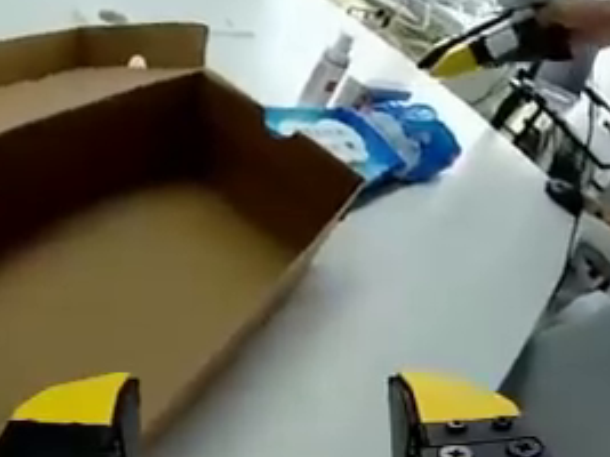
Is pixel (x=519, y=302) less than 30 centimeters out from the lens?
no
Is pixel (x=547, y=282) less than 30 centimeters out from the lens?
no
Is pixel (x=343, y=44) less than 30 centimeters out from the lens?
no
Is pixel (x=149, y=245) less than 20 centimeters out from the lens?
no
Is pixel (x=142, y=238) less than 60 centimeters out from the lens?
yes
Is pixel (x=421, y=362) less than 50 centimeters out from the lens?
yes
